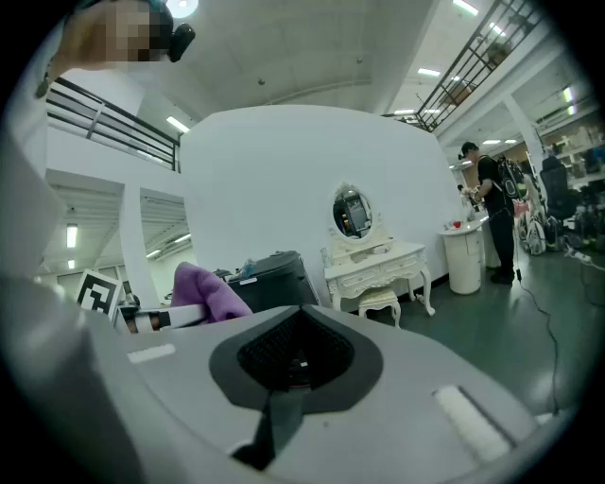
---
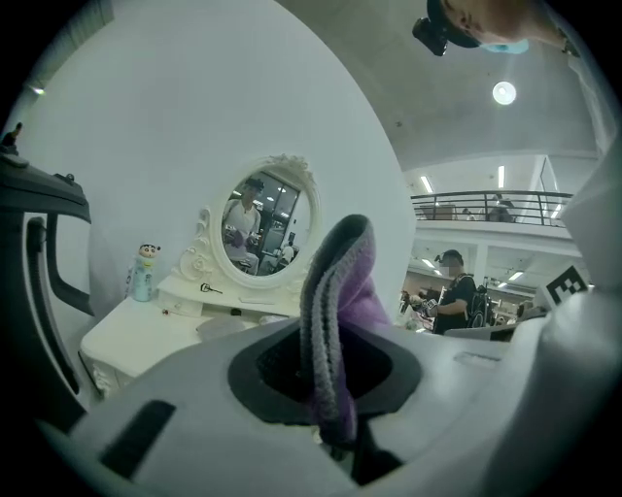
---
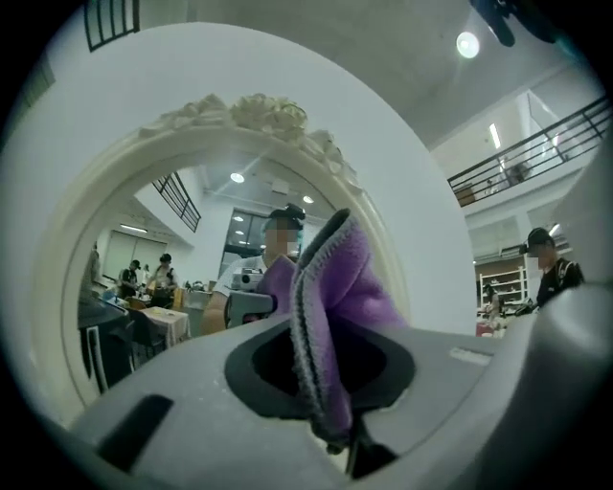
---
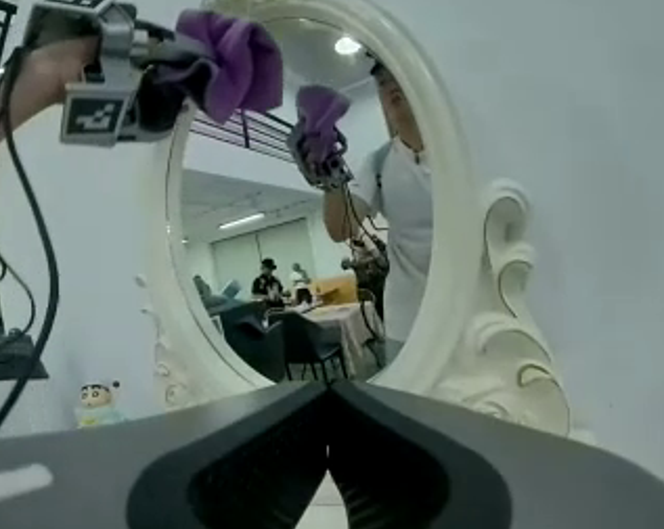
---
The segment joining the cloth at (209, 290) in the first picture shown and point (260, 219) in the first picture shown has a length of 5.2 feet.
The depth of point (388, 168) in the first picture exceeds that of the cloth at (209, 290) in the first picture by 4.4 feet.
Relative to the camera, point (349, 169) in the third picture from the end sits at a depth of 3.1 feet.
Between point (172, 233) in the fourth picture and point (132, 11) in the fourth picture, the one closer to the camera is point (132, 11) in the fourth picture.
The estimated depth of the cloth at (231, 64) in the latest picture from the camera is 0.9 feet.
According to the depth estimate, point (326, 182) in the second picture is 2.8 feet from the camera.
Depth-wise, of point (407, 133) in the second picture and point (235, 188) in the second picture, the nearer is point (235, 188) in the second picture.
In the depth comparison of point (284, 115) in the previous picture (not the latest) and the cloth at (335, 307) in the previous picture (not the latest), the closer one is the cloth at (335, 307) in the previous picture (not the latest).
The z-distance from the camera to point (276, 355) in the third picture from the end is 0.2 feet.
